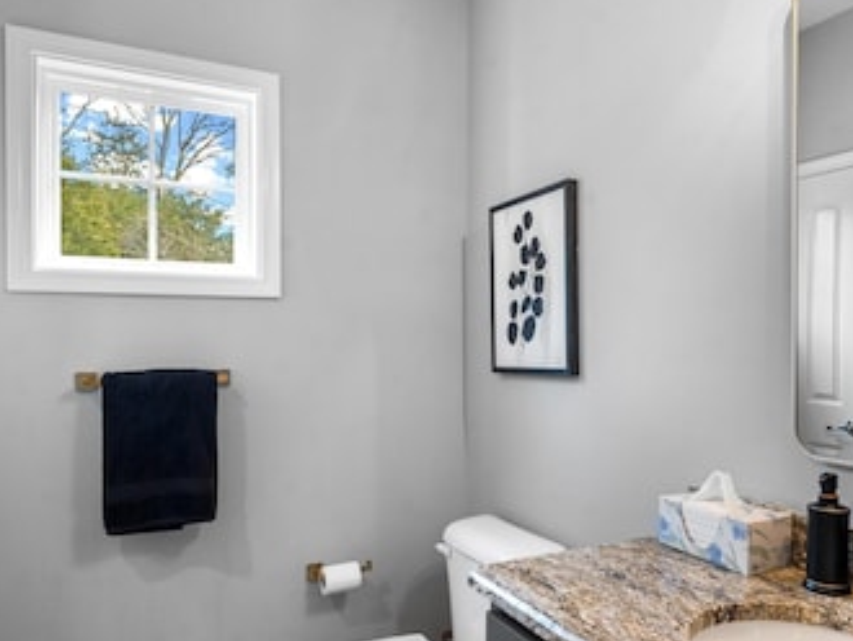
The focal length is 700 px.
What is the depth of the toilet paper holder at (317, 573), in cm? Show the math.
Opposite edges: (303, 573), (373, 569)
True size: about 22.1 cm
Size in pixels = sqrt((373 - 303)^2 + (573 - 569)^2) = 70 px
Distance from the camera = focal length * true size / size in pixels = 700 * 22.1 / 70 = 221.0 cm
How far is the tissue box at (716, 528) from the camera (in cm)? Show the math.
Opposite edges: (658, 498), (791, 551)
True size: about 25.3 cm
Size in pixels = sqrt((791 - 658)^2 + (551 - 498)^2) = 143 px
Distance from the camera = focal length * true size / size in pixels = 700 * 25.3 / 143 = 123.8 cm
